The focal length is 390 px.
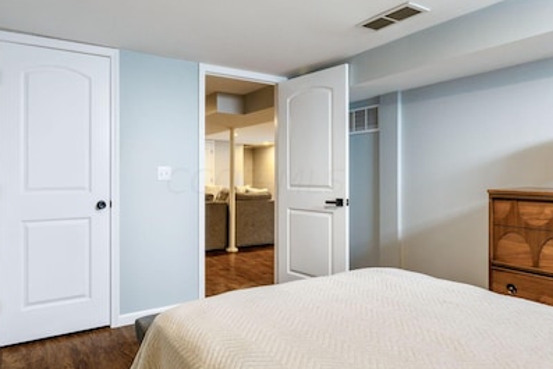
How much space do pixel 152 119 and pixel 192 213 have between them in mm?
862

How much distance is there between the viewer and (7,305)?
8.32ft

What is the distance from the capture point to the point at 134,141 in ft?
9.93

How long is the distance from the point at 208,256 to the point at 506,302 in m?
4.59

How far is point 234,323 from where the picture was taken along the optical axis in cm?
122

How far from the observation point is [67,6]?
2.18m

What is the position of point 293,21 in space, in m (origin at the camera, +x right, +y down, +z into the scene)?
(0.10, -1.04, 2.49)

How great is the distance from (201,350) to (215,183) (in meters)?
10.1

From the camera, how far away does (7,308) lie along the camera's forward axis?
2.54 metres

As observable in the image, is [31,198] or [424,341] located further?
[31,198]

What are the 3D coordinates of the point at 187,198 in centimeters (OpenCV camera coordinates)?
(-77, 12, 330)

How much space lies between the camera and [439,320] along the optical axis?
1.28 meters

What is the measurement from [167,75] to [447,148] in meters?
2.35

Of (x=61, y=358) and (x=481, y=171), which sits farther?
(x=481, y=171)

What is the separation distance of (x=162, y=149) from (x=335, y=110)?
1450mm

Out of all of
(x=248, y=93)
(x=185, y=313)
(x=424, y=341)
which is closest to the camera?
(x=424, y=341)

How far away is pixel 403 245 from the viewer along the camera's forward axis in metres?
3.52

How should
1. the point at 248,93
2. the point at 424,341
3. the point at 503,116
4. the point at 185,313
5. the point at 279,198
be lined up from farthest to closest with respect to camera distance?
1. the point at 248,93
2. the point at 279,198
3. the point at 503,116
4. the point at 185,313
5. the point at 424,341

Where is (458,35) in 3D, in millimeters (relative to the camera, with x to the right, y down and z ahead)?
(1119, -922, 2471)

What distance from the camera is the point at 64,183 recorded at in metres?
2.72

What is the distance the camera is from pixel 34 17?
2312mm

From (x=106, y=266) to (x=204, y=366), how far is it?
7.12ft
